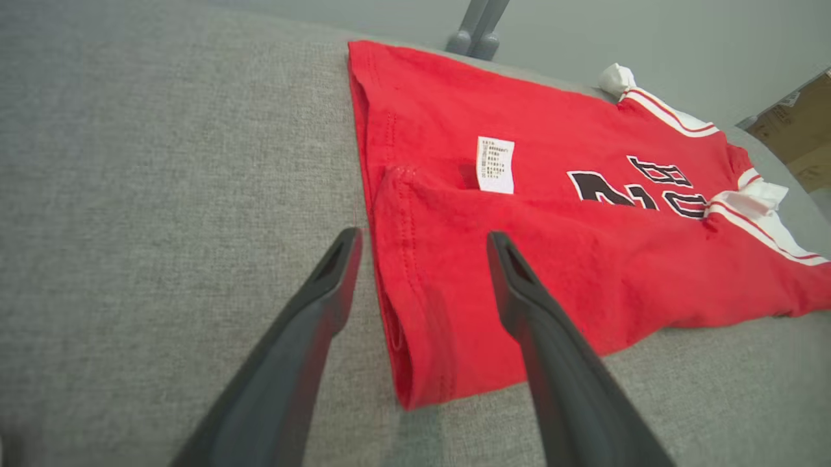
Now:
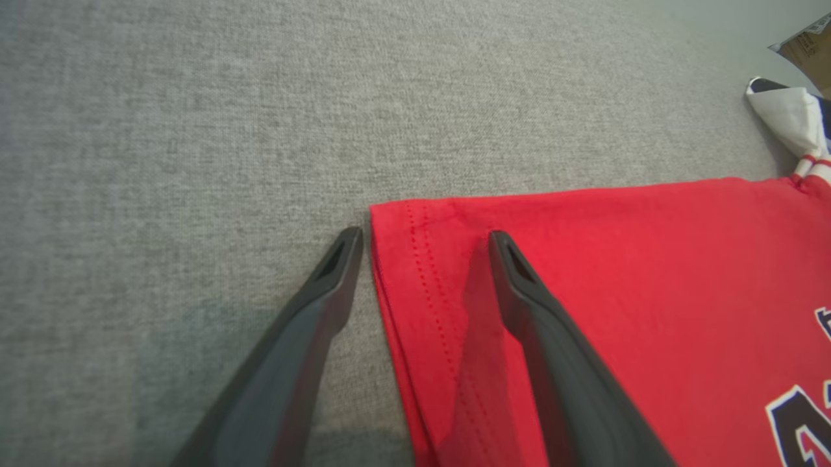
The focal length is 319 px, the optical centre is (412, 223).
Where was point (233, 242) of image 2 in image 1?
[314, 245]
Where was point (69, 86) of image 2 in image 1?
[226, 154]
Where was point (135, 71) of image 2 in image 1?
[262, 147]
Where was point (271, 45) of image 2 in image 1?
[337, 135]
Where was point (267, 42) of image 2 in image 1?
[334, 133]
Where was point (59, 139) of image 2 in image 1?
[221, 183]
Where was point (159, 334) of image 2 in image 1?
[273, 292]
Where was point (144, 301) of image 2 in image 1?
[265, 273]
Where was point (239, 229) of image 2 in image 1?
[318, 238]
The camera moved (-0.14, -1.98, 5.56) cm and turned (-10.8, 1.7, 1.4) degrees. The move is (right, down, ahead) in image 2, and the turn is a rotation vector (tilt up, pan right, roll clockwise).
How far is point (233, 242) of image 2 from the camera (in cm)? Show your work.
Same point in image 1: (314, 245)
Lens distortion: small
Without the rotation = (314, 245) rotated by (10.8, -1.7, -1.4) degrees = (303, 187)
Disparity in x = 303 - 233 = 70 px
Pixels from centre = 303 - 412 = -109 px
Depth = (focal length * move right - pixels from centre * move ahead) / disparity = (319 * (-0.14) - (-109) * 5.56) / 70 = (-44.66 - (-606.04)) / 70 = 561.38 / 70 = 8.0 cm
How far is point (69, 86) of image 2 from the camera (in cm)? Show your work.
Same point in image 1: (226, 154)
Lens distortion: too large to triangulate
Depth by eye ≈ 7.7 cm
